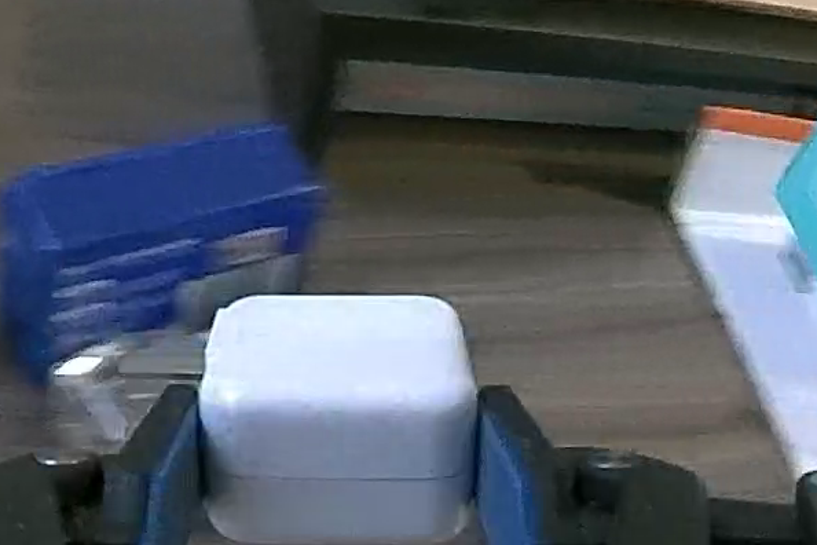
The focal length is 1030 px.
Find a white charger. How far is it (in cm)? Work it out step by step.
Pixel: (333, 402)
Edge pixels: (201, 418), (476, 418)
Size in the image = 476 - 201 = 275 px
Real size ~ 3.6 cm
Distance from the camera = focal length * real size / size in the image = 1030 * 3.6 / 275 = 13.5 cm
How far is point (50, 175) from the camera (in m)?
0.264
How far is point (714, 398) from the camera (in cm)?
32.4
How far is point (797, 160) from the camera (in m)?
0.230
